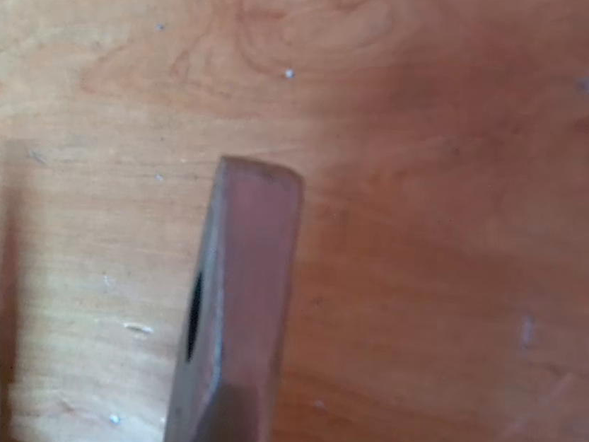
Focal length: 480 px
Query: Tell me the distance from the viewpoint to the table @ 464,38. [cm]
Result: Approximately 10.1 cm.
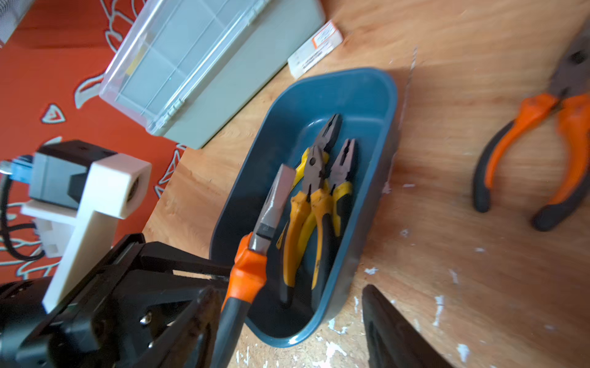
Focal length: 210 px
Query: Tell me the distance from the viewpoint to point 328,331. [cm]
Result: Approximately 19.4 cm.
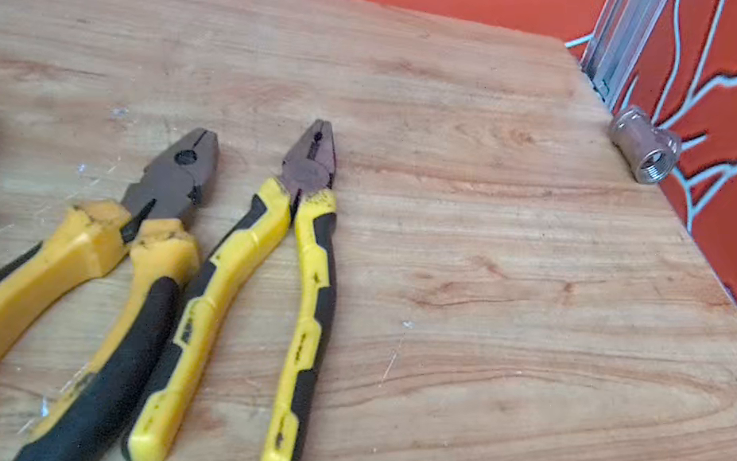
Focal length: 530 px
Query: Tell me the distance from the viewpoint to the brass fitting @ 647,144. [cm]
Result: Approximately 33.4 cm.
